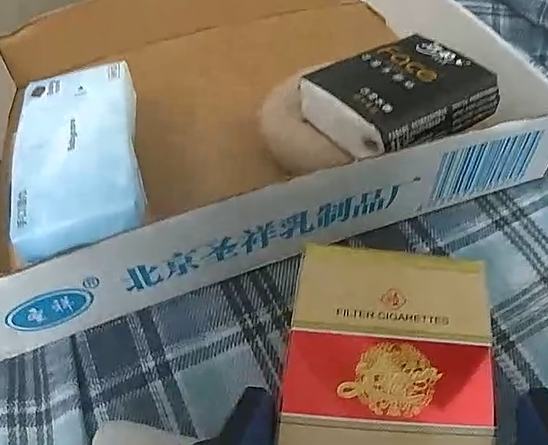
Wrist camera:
Input: Say the depth of the point at <221, 355>. Measure in cm. Tell me briefly.
Output: Roughly 15.0 centimeters.
Input: Which lies at the greater depth: the point at <305, 404> or the point at <102, 267>? Tell me briefly.
Output: The point at <102, 267>, by depth.
Input: Depth to the point at <357, 259>, please. Measure in cm. Tell me briefly.
Output: The point at <357, 259> sits about 14.1 centimeters away.
